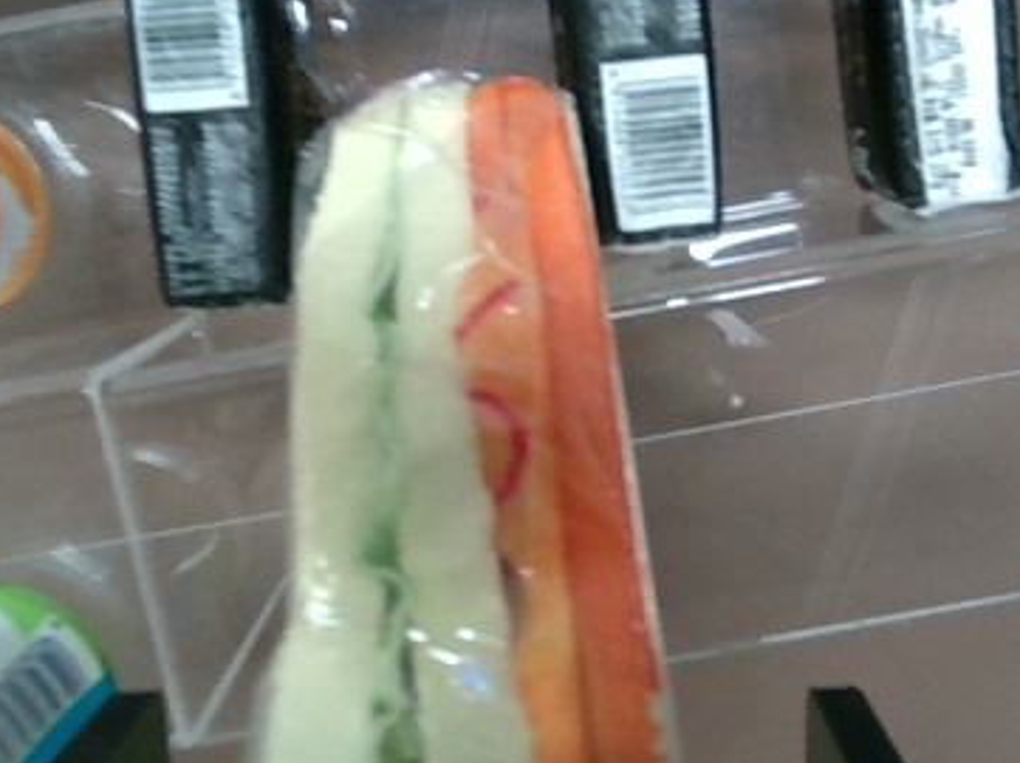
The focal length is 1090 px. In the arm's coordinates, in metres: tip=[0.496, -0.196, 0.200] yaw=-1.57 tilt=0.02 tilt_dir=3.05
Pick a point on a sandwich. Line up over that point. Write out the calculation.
Sandwich: pixel (470, 580)
Spot straight below the gripper: (497, 700)
Offset right in the image ~ -0.003 m
Offset up in the image ~ 0.021 m
Image right, in the arm's axes = (cos(yaw), sin(yaw)) = (cos(-1.57), sin(-1.57)) = (0.001, -1.000)
Image up, in the arm's axes = (-sin(yaw), cos(yaw)) = (1.000, 0.001)
Move = offset right * image right + offset up * image up = -0.003 * (0.001, -1.000) + 0.021 * (1.000, 0.001) = (0.021, 0.003) m
New position = tip + move = (0.496, -0.196) + (0.021, 0.003) = (0.517, -0.193) m
Distance to move = sqrt(0.021**2 + 0.003**2) = 0.021 m
Lined up to begin with (within 0.02 m)? 0.021 >= 0.02, so no
